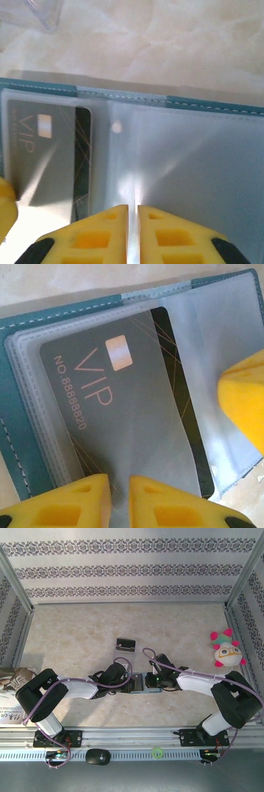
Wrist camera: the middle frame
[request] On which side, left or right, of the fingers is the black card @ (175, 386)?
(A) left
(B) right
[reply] B
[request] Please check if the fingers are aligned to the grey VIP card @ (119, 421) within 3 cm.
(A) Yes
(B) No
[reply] A
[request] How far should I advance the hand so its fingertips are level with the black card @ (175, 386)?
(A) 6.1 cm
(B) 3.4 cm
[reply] B
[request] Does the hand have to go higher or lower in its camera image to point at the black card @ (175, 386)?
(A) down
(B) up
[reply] B
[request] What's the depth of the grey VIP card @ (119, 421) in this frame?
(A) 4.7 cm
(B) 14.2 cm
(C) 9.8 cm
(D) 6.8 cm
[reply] C
